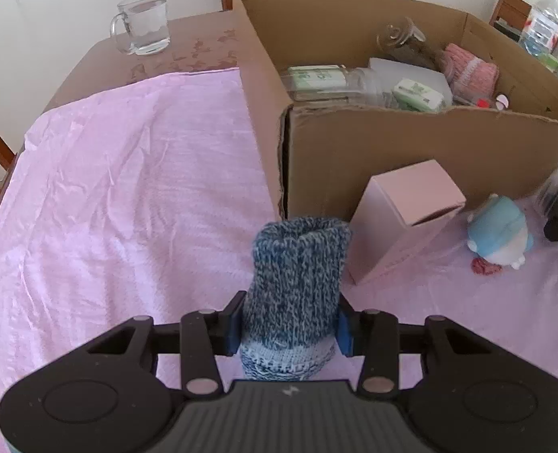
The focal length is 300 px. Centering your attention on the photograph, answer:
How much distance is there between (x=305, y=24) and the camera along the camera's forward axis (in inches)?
9.88

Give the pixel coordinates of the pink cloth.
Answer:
(133, 198)

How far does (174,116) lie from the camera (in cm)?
27.1

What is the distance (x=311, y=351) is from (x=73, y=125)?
1.134 feet

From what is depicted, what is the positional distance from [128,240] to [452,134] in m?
0.21

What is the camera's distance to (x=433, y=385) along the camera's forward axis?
0.05m

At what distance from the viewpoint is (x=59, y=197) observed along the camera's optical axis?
217mm

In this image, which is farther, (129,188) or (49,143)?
(49,143)

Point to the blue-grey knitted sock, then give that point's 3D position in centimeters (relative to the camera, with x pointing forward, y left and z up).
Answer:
[299,291], at (11.2, -0.8, -2.5)

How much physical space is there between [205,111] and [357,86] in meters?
0.15

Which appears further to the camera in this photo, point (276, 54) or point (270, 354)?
point (276, 54)

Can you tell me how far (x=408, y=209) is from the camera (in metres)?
0.11

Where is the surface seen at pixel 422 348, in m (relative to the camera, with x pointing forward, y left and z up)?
(0.089, -0.050, -0.043)

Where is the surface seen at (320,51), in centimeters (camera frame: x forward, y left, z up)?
(28.0, -4.3, 18.9)

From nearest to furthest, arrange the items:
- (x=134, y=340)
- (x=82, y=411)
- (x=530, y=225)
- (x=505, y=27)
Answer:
(x=82, y=411) → (x=134, y=340) → (x=530, y=225) → (x=505, y=27)

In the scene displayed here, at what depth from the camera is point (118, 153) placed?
243mm

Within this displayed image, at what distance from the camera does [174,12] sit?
0.83 m

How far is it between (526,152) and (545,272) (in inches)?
4.42

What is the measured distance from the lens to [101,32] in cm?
80.0

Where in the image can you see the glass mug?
(143, 24)
